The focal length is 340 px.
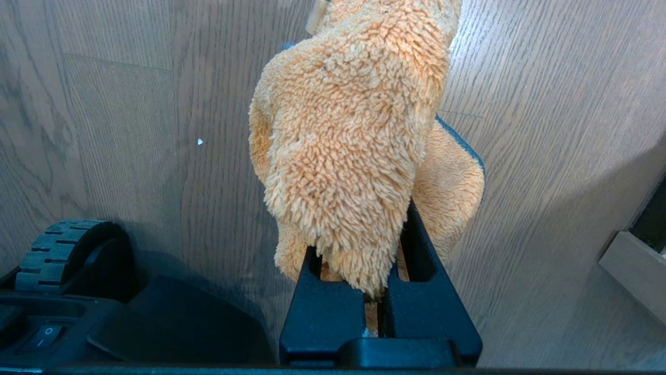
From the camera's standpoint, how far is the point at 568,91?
382 mm

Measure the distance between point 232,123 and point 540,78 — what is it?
14.41 inches

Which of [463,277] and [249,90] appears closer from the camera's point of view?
[249,90]

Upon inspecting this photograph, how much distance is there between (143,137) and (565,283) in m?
0.618

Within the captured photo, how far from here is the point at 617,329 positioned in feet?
1.678

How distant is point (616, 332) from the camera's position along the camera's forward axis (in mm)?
513

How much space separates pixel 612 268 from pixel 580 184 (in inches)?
5.21

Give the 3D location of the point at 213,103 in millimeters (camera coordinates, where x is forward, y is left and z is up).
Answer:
(402, 147, 106)

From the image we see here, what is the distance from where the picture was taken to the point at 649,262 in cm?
40.1

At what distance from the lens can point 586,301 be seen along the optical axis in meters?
0.494

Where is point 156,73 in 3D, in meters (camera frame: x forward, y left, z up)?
(0.390, 0.210, 0.139)

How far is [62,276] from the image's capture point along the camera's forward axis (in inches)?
14.29

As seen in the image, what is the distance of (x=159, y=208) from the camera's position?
1.537 feet

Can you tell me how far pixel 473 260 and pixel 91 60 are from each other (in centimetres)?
55.4

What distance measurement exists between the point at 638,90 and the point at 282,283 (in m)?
0.521

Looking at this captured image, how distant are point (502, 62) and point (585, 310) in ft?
1.304

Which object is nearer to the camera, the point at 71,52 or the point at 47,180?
the point at 71,52

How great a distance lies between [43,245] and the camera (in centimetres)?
38.6

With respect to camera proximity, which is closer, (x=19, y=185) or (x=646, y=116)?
(x=646, y=116)

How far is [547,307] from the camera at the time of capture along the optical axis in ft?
1.644

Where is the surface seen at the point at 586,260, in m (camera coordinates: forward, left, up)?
(0.465, -0.354, -0.096)
